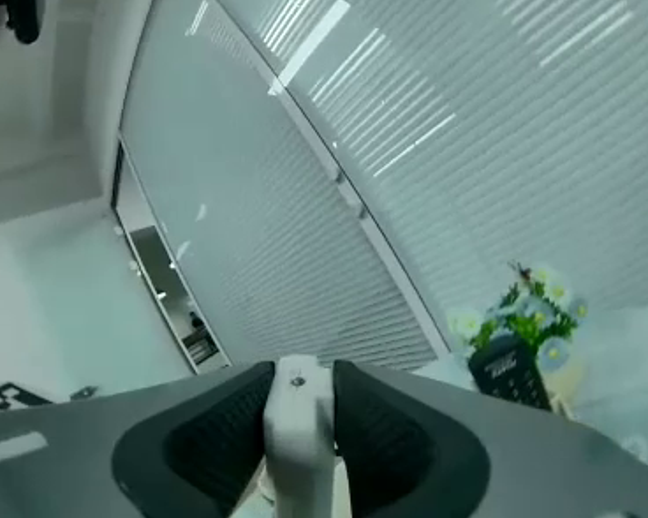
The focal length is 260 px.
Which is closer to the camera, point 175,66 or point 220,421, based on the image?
point 220,421

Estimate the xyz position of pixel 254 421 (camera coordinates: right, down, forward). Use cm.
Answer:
(-2.8, 6.7, 9.9)

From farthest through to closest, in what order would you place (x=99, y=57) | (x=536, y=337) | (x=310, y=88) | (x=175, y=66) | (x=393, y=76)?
(x=99, y=57), (x=175, y=66), (x=310, y=88), (x=393, y=76), (x=536, y=337)

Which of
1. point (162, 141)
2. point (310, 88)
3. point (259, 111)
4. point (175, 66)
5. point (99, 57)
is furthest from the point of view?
point (99, 57)

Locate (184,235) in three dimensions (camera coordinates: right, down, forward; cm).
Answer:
(-66.0, -10.5, 115.4)

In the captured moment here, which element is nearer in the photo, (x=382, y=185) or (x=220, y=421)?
(x=220, y=421)

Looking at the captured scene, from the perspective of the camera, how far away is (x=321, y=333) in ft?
2.731

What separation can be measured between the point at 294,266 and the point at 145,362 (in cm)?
174.7

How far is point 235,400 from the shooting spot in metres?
0.086

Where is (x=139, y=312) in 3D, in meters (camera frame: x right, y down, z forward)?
(-1.449, 0.451, 1.834)

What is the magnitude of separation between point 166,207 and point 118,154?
2.744 feet

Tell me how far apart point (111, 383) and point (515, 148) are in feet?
7.956

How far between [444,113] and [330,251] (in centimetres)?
42.1

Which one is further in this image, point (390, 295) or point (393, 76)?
point (390, 295)

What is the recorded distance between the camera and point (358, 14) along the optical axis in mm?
429

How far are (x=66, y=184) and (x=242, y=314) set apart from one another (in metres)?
2.214

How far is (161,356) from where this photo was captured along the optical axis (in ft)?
5.958

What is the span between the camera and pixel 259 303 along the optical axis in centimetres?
97.1

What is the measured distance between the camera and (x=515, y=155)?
0.398m

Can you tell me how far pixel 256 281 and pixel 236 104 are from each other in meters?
0.595

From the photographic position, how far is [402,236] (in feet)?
1.909

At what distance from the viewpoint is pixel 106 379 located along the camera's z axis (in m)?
1.493

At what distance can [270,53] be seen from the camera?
0.575 m
